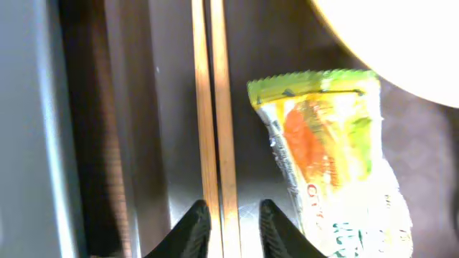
[request] Which way would a fan aimed from the chopsticks located at [225, 122] at the wrapper located at [323, 150] push the air, left or right as seen by the camera?
[reply] right
[request] If the wrapper located at [323, 150] were moved farther out on its current side of the gripper, which way would it go in the image, left or right?
[reply] right
